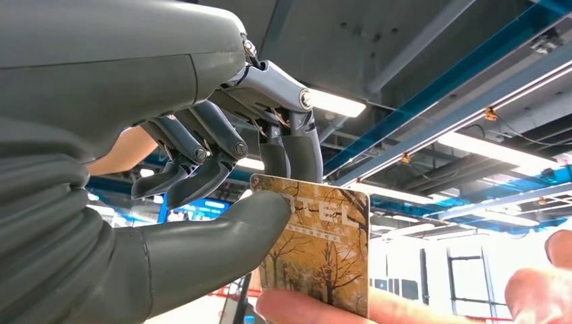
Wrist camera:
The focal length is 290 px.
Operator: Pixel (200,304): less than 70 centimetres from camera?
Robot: No.
